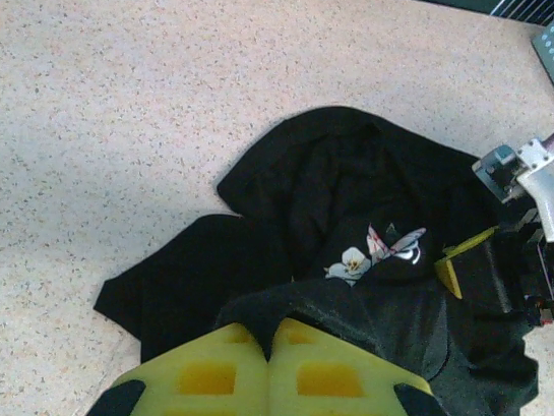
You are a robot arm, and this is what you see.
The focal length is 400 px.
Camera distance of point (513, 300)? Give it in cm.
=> Its depth is about 30.4 centimetres.
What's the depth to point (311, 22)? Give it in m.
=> 0.519 metres or so.
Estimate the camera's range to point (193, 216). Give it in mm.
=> I'd estimate 359 millimetres.
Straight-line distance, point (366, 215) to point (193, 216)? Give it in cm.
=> 15.9 centimetres
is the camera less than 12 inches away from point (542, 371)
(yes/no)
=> No.
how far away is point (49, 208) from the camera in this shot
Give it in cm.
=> 32.4 centimetres from the camera.
